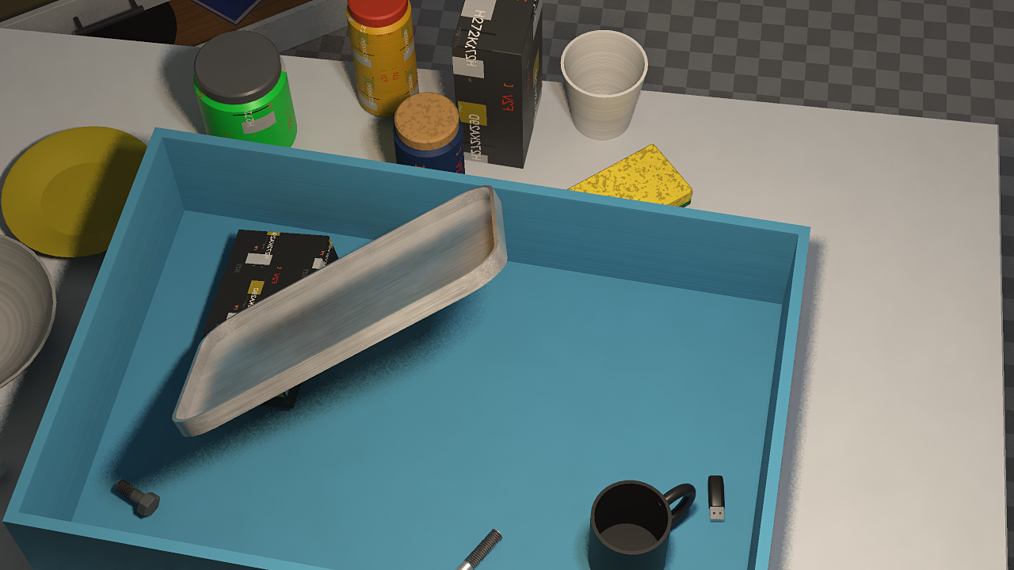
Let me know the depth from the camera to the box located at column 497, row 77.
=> 5.1 feet
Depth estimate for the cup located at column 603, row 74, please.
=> 5.6 feet
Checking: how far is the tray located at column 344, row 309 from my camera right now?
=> 4.6 feet
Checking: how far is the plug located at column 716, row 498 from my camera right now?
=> 4.8 feet
